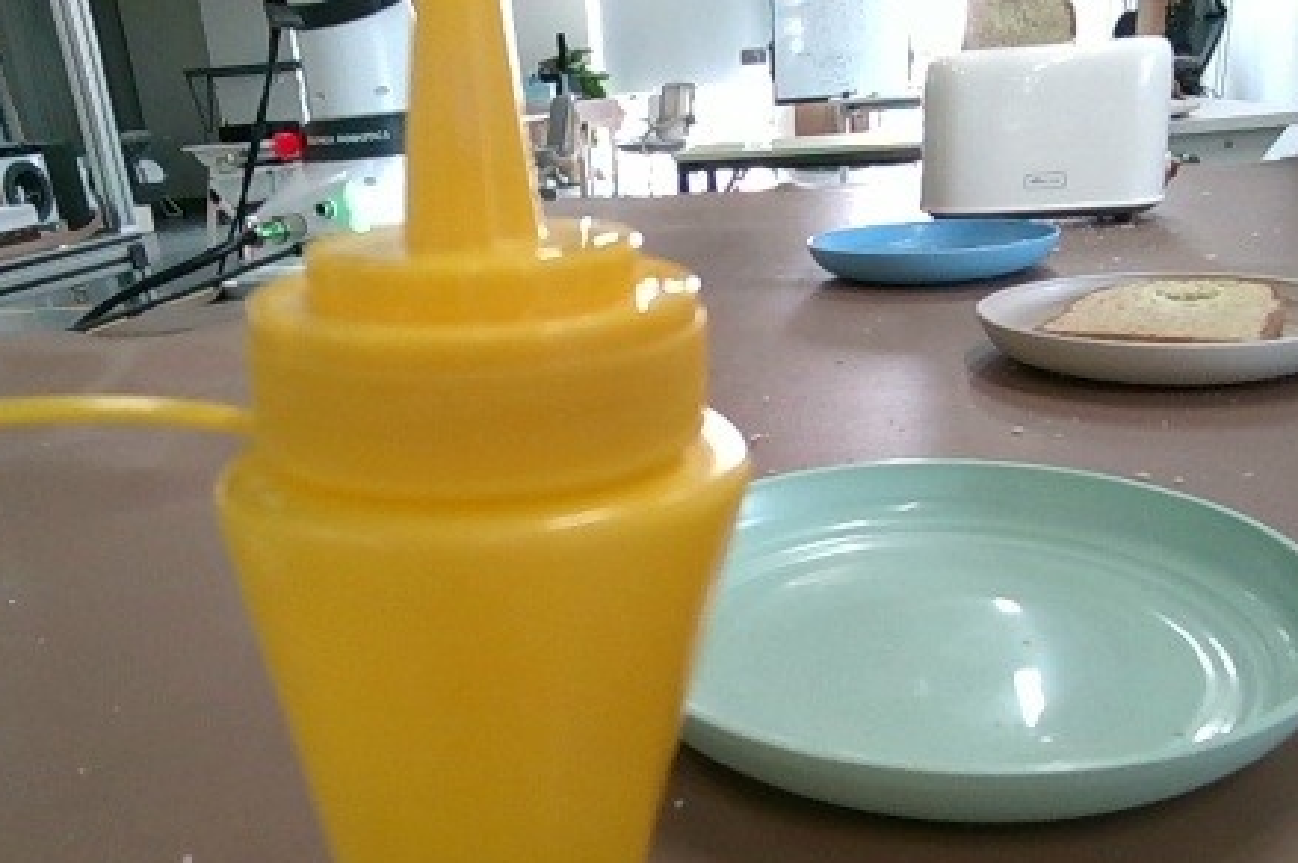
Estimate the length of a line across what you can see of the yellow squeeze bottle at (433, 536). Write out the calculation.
Actual size ≈ 3.6 cm
Edges: (221, 483), (703, 604)
Size in pixels = √((703 - 221)² + (604 - 483)²) = 497 px
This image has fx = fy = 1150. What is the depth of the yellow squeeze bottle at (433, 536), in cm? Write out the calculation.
Depth = focal length · actual size / size in pixels = 1150 · 3.6 / 497 = 8.3 cm
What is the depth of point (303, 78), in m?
1.05
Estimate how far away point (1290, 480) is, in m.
0.44
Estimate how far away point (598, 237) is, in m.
0.08
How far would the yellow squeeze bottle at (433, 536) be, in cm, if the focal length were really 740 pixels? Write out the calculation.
Depth = focal length · actual size / size in pixels = 740 · 3.6 / 497 = 5.4 cm
